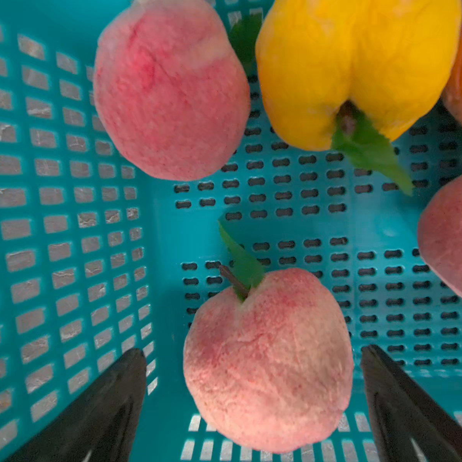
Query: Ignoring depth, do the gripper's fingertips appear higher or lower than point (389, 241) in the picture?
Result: lower
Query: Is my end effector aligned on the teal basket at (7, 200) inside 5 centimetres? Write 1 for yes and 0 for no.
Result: 0
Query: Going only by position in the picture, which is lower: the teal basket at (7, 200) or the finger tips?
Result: the finger tips
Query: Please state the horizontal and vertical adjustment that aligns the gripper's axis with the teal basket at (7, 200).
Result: left by 8.6 centimetres / up by 5.4 centimetres
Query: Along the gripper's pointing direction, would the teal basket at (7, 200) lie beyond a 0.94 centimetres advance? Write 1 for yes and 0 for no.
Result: 1
